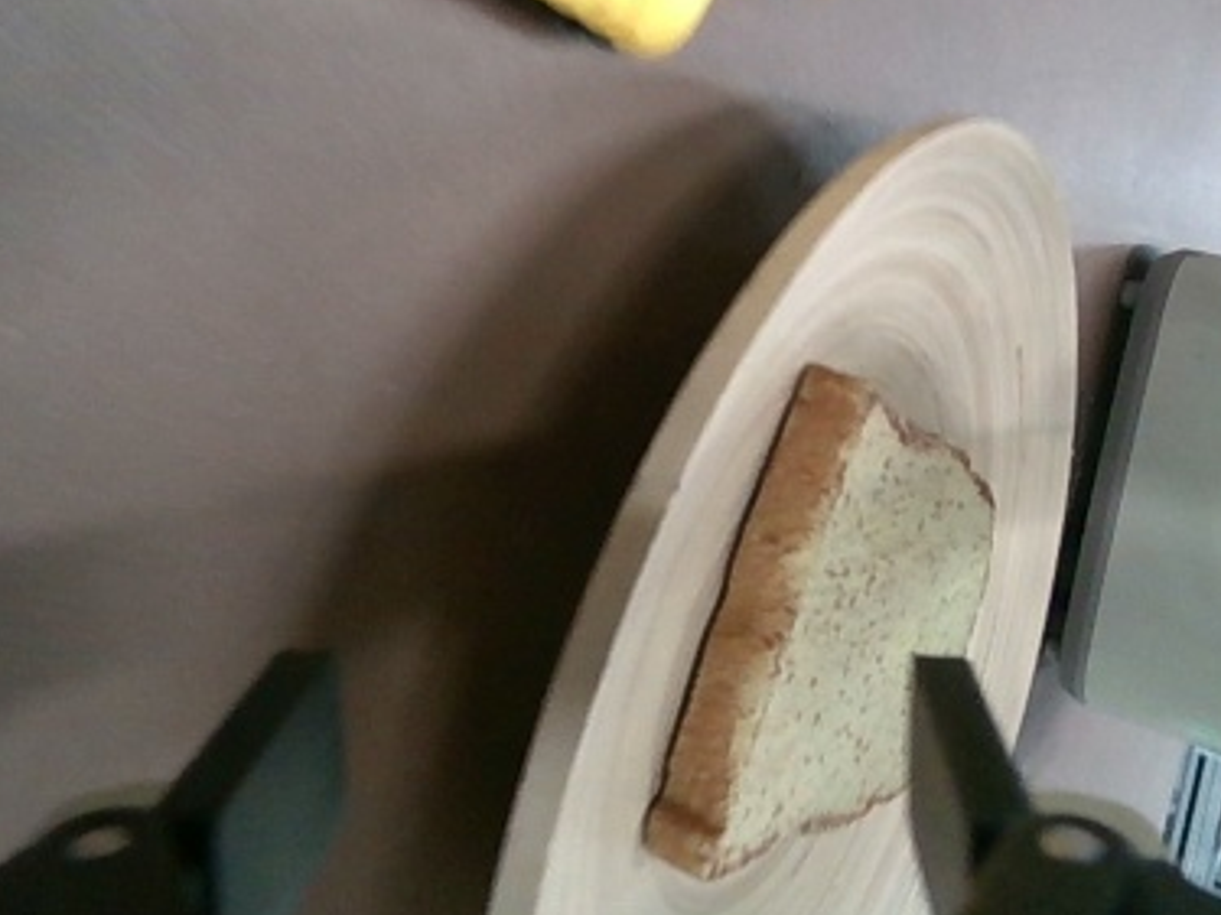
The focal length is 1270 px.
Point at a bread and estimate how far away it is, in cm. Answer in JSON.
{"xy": [838, 620], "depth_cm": 23.3}
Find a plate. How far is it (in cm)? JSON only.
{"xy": [955, 265], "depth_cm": 29.8}
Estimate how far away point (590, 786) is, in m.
0.173
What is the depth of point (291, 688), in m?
0.145
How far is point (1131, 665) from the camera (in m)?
0.604
